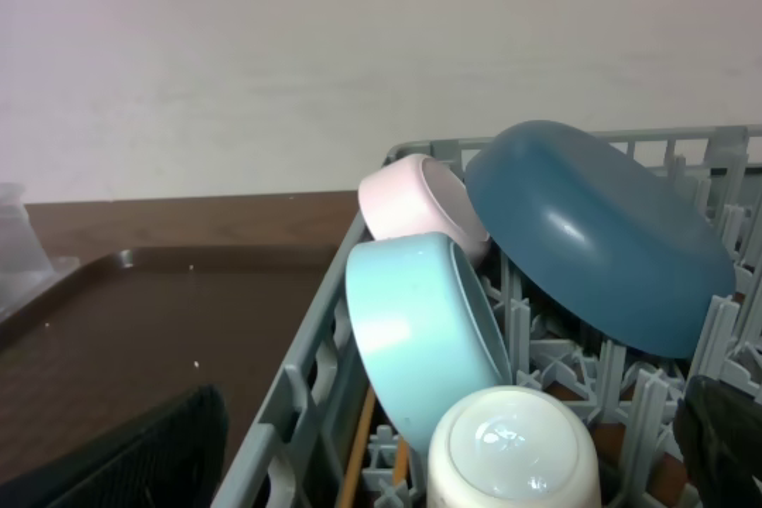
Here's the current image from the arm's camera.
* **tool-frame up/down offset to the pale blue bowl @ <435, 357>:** 5.0 cm down
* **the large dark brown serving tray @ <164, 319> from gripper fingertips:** 40.4 cm
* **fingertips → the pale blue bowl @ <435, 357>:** 10.0 cm
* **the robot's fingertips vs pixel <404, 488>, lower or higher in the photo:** higher
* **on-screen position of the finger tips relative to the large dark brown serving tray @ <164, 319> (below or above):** below
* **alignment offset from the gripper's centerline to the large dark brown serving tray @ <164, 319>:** 25.4 cm to the left, 15.4 cm down
